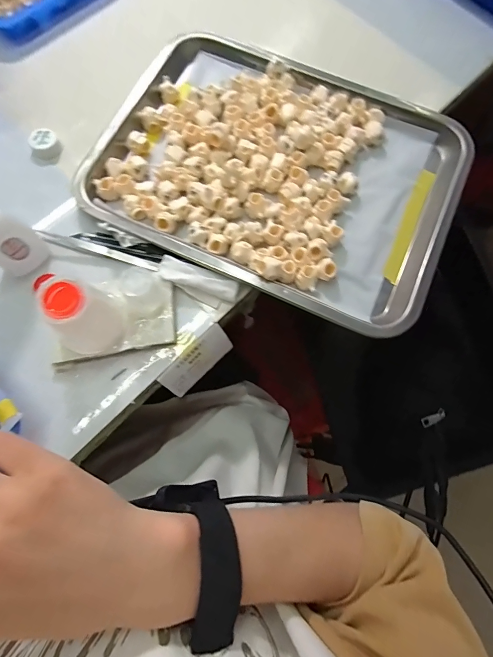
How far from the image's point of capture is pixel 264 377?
54.4 cm

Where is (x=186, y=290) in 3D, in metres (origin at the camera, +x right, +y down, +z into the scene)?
(-0.056, -0.036, 0.326)

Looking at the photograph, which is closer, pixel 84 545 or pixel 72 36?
pixel 84 545

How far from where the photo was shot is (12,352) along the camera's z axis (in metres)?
0.32

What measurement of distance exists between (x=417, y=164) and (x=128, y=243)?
311mm

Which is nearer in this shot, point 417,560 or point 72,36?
point 417,560

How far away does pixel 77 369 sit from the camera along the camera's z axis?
0.31 metres

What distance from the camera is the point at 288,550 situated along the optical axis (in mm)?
202

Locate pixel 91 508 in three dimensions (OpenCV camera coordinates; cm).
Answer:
(-7.2, 8.4, 16.2)

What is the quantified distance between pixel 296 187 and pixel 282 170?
0.03 meters

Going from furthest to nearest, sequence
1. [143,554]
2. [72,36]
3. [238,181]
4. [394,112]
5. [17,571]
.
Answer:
[72,36]
[394,112]
[238,181]
[143,554]
[17,571]

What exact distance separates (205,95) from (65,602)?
16.77 inches

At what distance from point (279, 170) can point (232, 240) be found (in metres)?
0.09

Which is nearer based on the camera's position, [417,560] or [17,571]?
[17,571]

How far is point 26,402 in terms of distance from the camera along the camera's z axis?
0.30 m

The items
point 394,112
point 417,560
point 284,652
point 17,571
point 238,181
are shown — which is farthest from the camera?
point 394,112

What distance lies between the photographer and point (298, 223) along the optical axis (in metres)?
0.33

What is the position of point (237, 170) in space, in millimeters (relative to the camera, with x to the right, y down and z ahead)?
(-8, -151, 335)

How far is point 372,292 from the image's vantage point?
0.34m

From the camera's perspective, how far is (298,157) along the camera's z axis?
35.0cm

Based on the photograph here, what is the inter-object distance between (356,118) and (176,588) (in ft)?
1.43

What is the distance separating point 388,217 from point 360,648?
0.34 m

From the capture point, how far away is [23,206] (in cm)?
48.9
